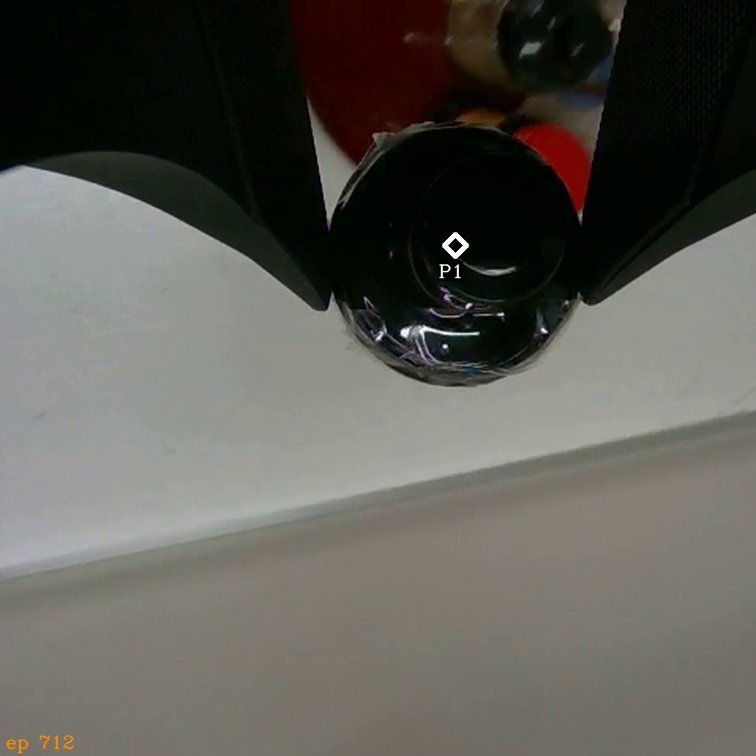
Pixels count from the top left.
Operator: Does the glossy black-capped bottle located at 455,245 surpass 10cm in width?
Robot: No
